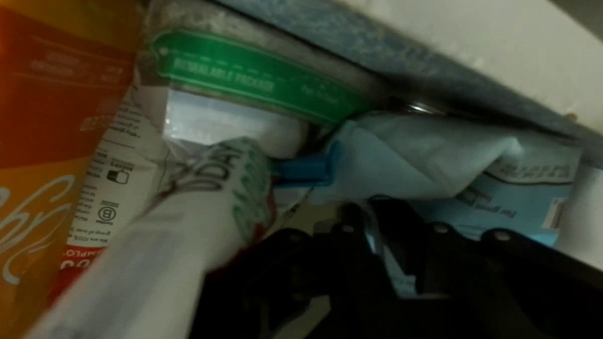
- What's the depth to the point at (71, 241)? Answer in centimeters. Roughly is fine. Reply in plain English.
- The z-distance from the camera to the point at (71, 241) is 19 centimeters.
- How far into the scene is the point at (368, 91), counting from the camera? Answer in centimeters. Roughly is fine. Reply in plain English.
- Measured from the camera, the point at (368, 91) is 15 centimeters away.
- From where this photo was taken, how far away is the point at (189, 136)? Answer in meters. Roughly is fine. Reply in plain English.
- Along the camera's viewing axis, the point at (189, 136) is 0.12 meters out.
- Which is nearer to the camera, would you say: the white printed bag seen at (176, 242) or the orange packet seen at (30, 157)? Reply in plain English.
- Of the white printed bag seen at (176, 242) and the orange packet seen at (30, 157), the camera is closer to the white printed bag.
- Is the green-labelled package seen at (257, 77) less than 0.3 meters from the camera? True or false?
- true
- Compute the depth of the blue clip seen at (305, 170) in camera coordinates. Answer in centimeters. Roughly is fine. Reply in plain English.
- In camera coordinates, the blue clip seen at (305, 170) has a depth of 14 centimeters.
